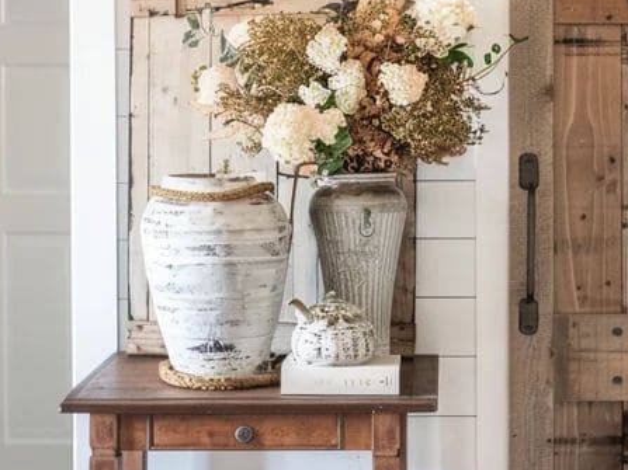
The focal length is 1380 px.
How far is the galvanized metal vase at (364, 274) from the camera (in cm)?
277.9
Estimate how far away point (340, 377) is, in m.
2.609
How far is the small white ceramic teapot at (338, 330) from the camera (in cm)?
263.5
